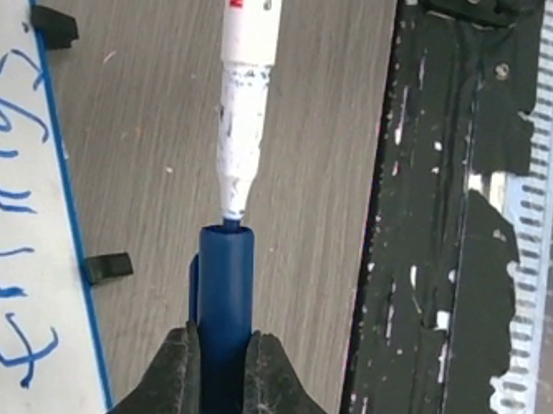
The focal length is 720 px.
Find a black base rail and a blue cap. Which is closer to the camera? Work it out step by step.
Black base rail: at (439, 274), depth ≈ 46.1 cm
Blue cap: at (222, 332), depth ≈ 13.7 cm
Comparison: 13.7 < 46.1
Closer: blue cap
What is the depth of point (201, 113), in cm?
43.8
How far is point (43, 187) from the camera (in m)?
0.370
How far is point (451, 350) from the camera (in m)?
0.454
